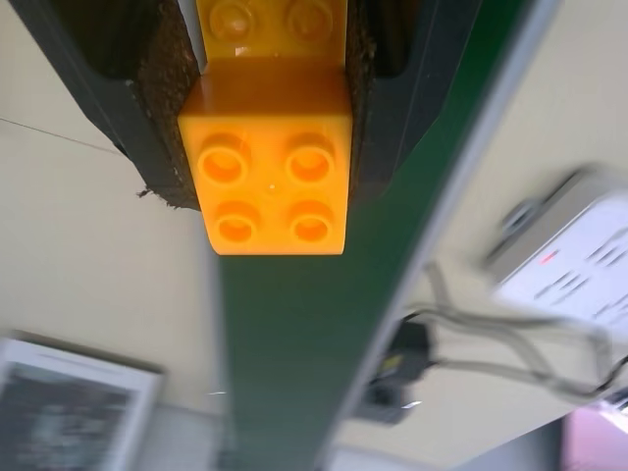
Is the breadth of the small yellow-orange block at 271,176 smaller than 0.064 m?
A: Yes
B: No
A

